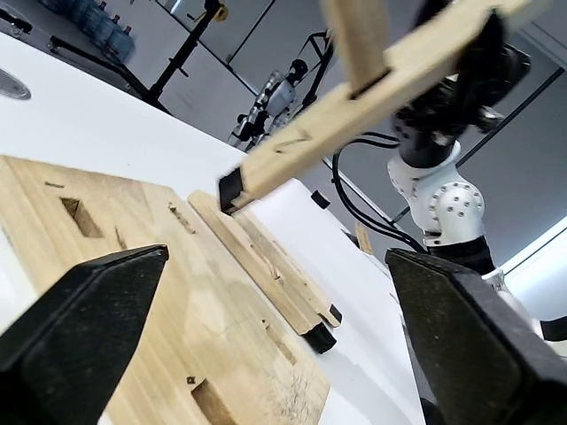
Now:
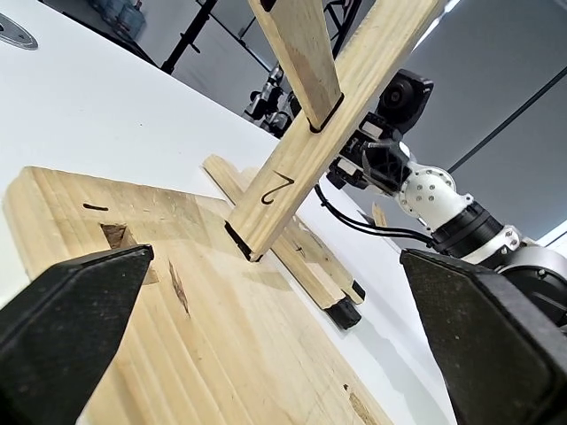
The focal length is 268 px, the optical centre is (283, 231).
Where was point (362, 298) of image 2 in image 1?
[339, 321]
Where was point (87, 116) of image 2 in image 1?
[76, 163]
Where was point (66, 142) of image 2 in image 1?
hidden
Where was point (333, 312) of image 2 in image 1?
[308, 338]
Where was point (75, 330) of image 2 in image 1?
on the gripper
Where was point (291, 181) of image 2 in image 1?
moved
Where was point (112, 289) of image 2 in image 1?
on the gripper
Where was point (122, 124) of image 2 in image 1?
[109, 167]
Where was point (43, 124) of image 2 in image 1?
hidden
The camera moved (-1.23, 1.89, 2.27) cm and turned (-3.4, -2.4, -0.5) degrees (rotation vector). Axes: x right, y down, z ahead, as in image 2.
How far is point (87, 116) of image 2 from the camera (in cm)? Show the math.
In image 1: (76, 163)
Lens distortion: small
With the camera's turn undone = (76, 163) rotated by (3.4, 2.4, 0.5) degrees = (91, 146)
Shift in y = 146 - 116 = 30 px
Pixels from centre = 146 - 231 = -85 px
Depth = (focal length × move down - pixels from centre × move ahead) / shift = (268 × 1.89 - (-85) × 2.27) / 30 = (506.52 - (-192.95)) / 30 = 699.47 / 30 = 23.3 cm
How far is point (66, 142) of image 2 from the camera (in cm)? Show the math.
In image 1: hidden, so can't triangulate
Depth by eye ≈ 18.9 cm
